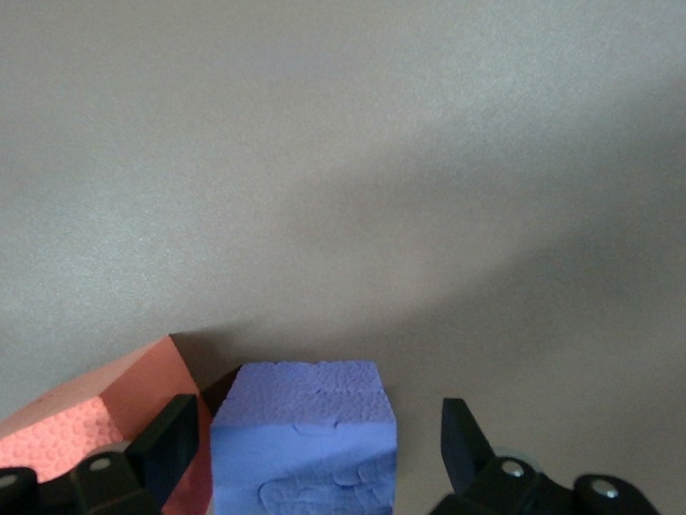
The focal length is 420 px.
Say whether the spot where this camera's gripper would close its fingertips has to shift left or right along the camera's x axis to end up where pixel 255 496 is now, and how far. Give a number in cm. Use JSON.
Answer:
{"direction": "left", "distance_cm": 1.8}

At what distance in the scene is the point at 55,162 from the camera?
17.2 cm

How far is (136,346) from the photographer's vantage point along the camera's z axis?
182 mm

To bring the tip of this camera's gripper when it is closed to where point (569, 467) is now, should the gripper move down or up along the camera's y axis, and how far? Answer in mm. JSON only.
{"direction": "down", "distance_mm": 37}

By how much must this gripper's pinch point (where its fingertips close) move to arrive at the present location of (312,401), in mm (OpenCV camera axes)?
(-1, -14, -21)

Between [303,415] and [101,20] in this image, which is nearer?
[303,415]

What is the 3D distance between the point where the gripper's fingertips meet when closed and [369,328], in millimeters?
44

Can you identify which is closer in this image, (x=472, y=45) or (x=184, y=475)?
(x=184, y=475)

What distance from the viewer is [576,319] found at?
19.1 centimetres

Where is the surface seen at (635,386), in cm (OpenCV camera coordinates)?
(13.8, 5.9, 19.6)

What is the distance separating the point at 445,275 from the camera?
0.186m

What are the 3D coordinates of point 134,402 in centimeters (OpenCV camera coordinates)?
(-7.0, 4.6, 13.5)

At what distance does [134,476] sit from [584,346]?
0.616 ft

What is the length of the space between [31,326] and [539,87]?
244 millimetres

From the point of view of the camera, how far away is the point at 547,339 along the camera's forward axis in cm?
19.2

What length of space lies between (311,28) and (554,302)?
0.527ft

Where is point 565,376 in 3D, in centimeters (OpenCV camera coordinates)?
(10.3, 5.4, 19.4)

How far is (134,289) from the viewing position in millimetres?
179

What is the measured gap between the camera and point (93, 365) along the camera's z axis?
18.2 cm

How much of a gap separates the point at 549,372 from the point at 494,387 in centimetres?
2.7

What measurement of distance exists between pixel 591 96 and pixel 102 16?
0.208 metres

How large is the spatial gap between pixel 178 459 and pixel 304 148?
0.413 ft

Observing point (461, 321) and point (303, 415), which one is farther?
point (461, 321)

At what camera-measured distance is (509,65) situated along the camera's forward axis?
6.98 inches

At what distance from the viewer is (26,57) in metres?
0.167
